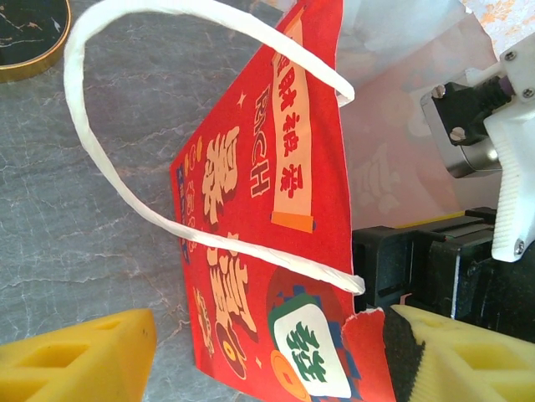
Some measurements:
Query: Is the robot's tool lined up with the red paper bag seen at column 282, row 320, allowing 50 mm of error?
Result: Yep
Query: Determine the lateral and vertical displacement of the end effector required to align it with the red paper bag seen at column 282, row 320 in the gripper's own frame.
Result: Go 7 mm right and 36 mm down.
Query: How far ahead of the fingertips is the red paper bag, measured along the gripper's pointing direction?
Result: About 36 mm along the axis.
